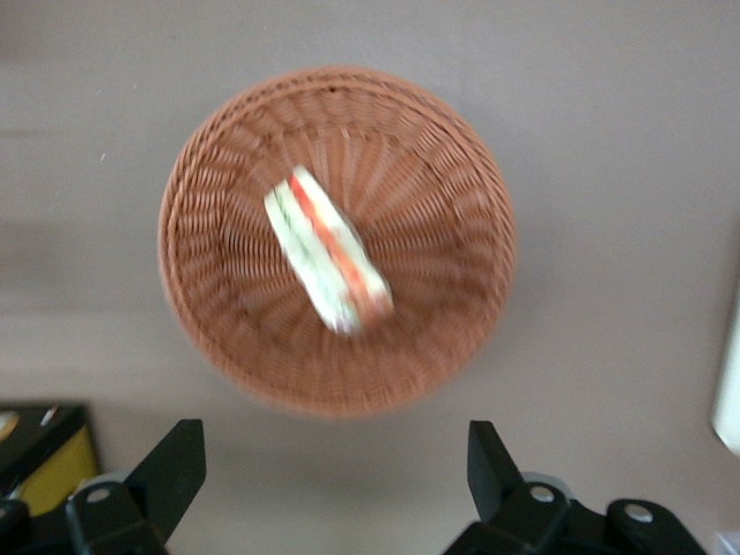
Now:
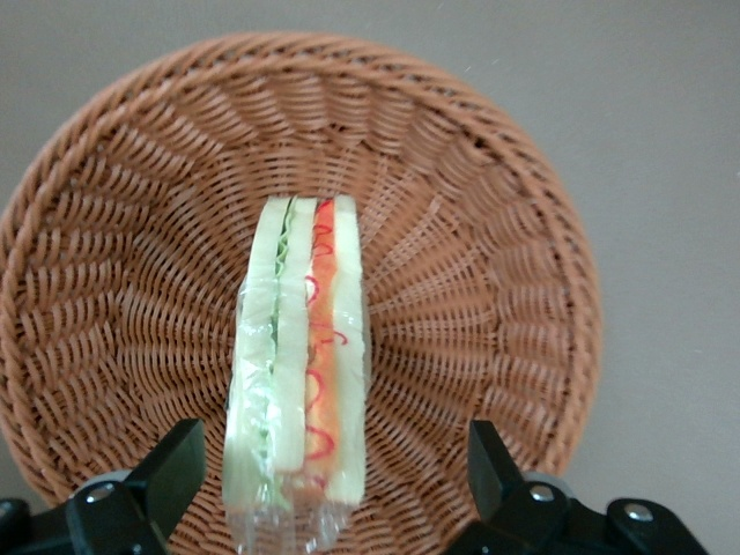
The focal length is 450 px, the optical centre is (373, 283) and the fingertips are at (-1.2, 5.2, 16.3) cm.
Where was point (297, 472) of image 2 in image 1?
[348, 290]
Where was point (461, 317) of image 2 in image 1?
[406, 178]
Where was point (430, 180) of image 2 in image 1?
[332, 122]
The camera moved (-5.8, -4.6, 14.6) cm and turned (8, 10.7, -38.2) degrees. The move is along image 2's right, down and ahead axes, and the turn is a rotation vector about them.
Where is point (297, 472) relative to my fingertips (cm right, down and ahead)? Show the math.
Match in image 1: (348, 290)
Lens distortion: small
Corrected for the turn = (348, 290) rotated by (-8, -10.7, 38.2) degrees = (248, 304)
Shift in y = 304 - 472 = -168 px
Pixels from centre = 304 - 283 = 21 px
Depth = (focal length * move down - pixels from centre * move ahead) / shift = (450 * (-4.6) - 21 * 14.6) / (-168) = (-2070 - 306.6) / (-168) = -2376.6 / (-168) = 14.1 cm
Right of the camera = (x - centre x) * depth / focal length = (297 - 373) * 14.1 / 450 = -2.4 cm
Down from the camera = (y - centre y) * depth / focal length = (472 - 283) * 14.1 / 450 = 5.9 cm
Offset = (right, down, depth) - fingertips = (-2.4, 5.9, 14.1) - (-1.2, 5.2, 16.3) = (-1.2, 0.7, -2.2) cm
Between the fingers? yes
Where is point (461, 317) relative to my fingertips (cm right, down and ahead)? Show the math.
Match in image 1: (406, 178)
Lens distortion: small
Corrected for the turn = (406, 178) rotated by (-8, -10.7, 38.2) degrees = (364, 254)
Shift in x = 364 - 461 = -97 px
Pixels from centre = 364 - 373 = -9 px
Depth = (focal length * move right - pixels from centre * move ahead) / shift = (450 * (-5.8) - (-9) * 14.6) / (-97) = (-2610 - (-131.4)) / (-97) = -2478.6 / (-97) = 25.6 cm
Right of the camera = (x - centre x) * depth / focal length = (461 - 373) * 25.6 / 450 = 5.0 cm
Down from the camera = (y - centre y) * depth / focal length = (317 - 283) * 25.6 / 450 = 1.9 cm
Offset = (right, down, depth) - fingertips = (5.0, 1.9, 25.6) - (-1.2, 5.2, 16.3) = (6.2, -3.3, 9.3) cm
Between the fingers? no
